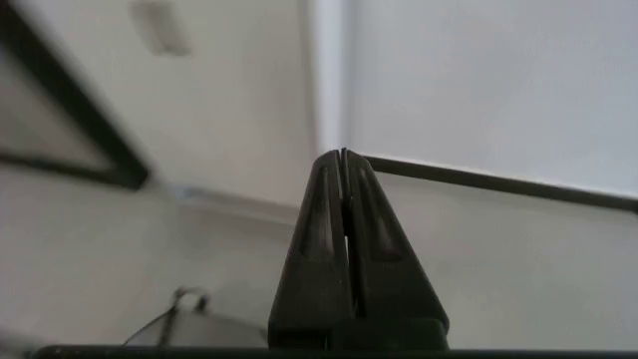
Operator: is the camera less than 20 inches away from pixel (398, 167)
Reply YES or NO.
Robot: NO
